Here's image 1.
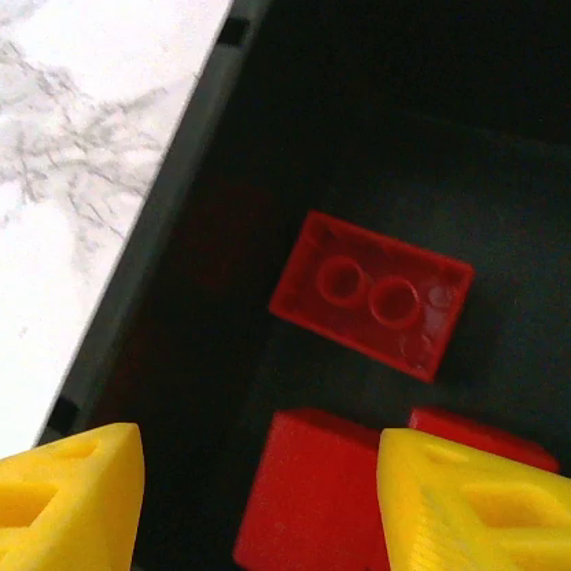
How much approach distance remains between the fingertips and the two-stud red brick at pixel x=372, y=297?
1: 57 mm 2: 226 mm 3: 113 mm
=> 1
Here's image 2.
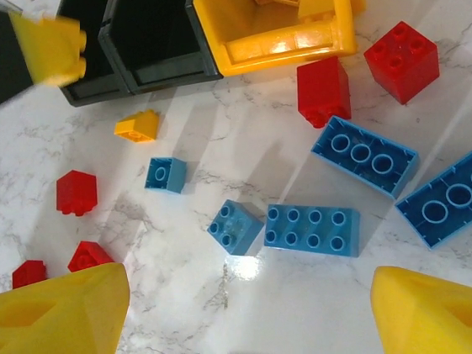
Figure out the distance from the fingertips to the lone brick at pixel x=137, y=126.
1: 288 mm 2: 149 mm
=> 1
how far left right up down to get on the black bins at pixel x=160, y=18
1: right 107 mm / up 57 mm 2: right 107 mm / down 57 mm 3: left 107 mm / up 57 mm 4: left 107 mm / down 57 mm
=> 3
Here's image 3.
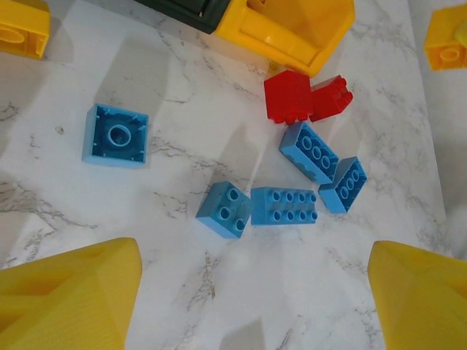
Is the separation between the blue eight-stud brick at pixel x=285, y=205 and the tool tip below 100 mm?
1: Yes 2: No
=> 2
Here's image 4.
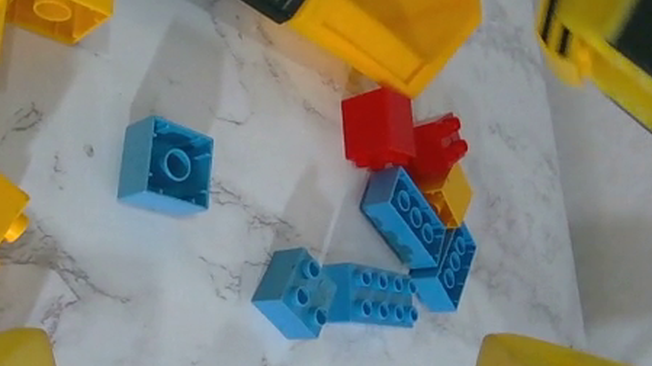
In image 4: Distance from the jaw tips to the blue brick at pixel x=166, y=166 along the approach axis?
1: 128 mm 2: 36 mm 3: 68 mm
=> 1
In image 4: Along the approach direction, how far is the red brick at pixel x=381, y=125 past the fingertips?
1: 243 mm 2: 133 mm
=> 1
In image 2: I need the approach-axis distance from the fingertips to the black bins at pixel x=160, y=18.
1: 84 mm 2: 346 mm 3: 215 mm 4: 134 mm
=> 2
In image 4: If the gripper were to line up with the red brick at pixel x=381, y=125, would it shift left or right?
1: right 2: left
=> 1
